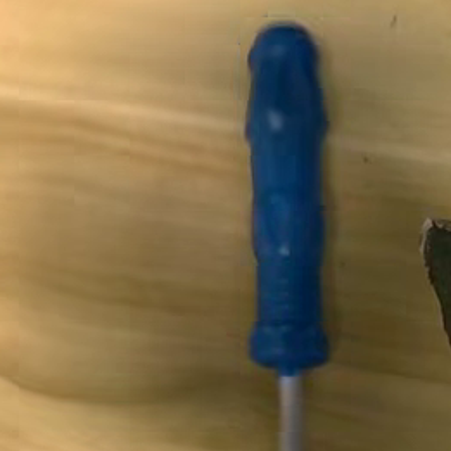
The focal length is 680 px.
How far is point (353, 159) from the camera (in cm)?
17.9
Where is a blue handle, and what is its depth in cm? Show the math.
Location: (285, 121)
Edges: (286, 25), (286, 374)
Apparent size = 374 - 25 = 349 px
True size ≈ 8.8 cm
Distance = focal length × true size / apparent size = 680 × 8.8 / 349 = 17.1 cm
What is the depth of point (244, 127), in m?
0.182
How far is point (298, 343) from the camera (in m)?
0.151
